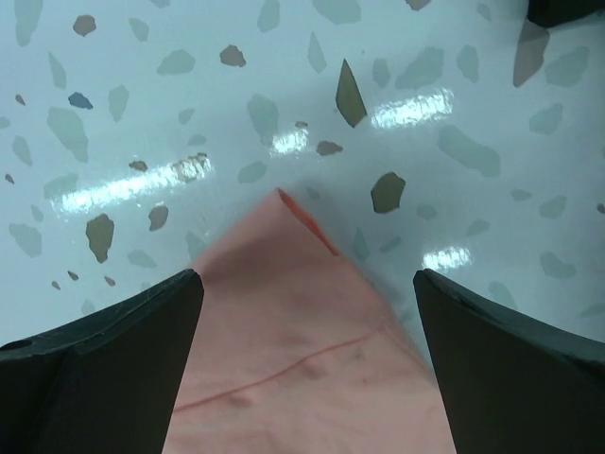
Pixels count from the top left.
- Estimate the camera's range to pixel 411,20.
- 0.149m
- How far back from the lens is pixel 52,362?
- 0.064m
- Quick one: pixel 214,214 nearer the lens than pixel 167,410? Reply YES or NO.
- NO
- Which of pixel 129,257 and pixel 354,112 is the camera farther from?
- pixel 129,257
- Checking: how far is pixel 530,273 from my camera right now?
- 0.171m
